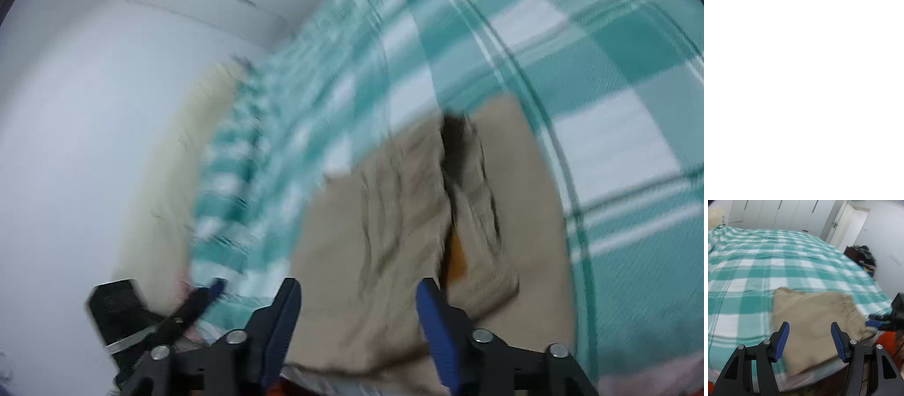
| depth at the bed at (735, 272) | 12.6 inches |
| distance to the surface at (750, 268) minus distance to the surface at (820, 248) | -19.7 inches |
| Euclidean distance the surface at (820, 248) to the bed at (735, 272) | 32.4 inches |
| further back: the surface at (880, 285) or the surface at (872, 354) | The surface at (880, 285) |
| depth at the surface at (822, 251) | 31.5 inches |
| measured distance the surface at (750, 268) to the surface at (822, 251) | 26.4 inches |
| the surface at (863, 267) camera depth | 63.3 inches |
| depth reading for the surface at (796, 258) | 21.0 inches |
